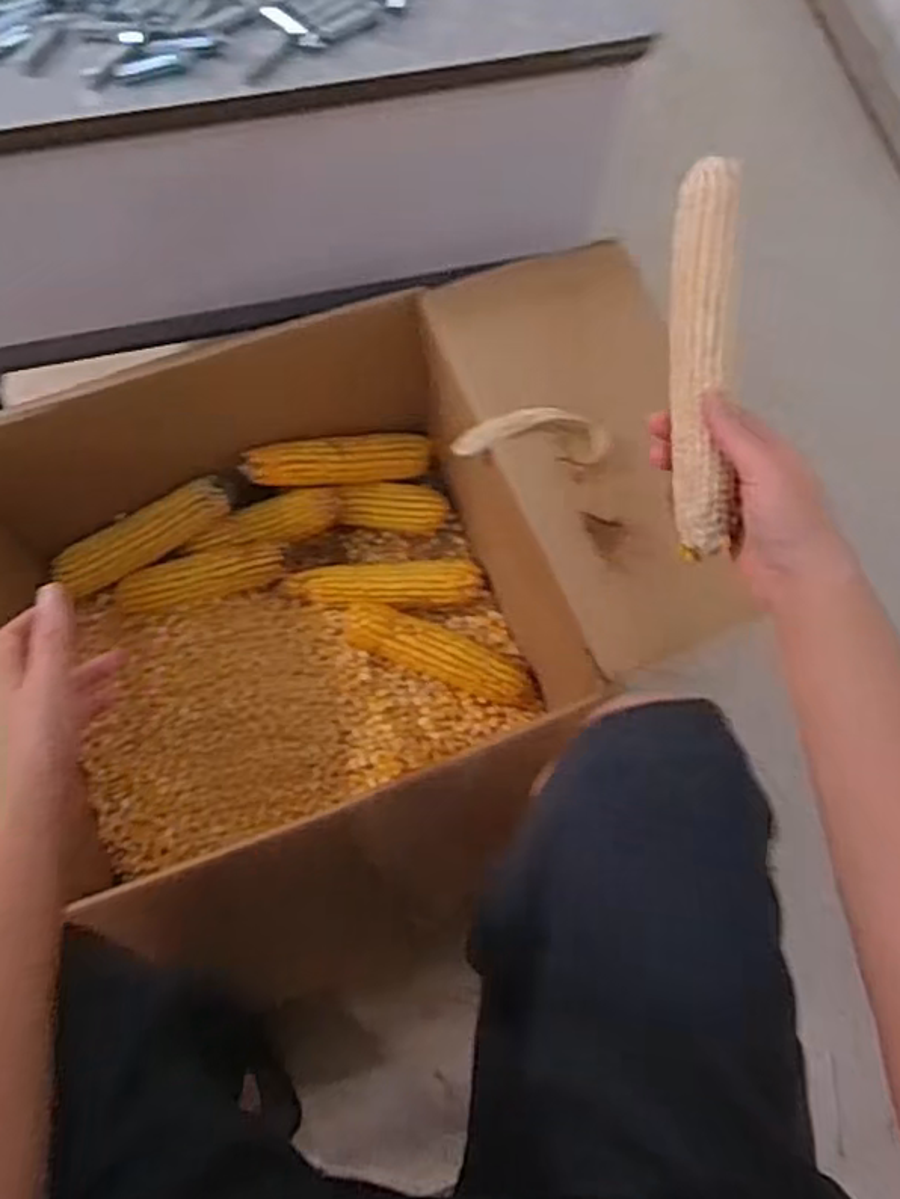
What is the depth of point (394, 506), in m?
0.971
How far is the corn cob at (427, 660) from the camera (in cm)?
94.4
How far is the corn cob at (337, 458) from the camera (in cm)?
96.8
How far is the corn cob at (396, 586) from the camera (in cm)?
96.7
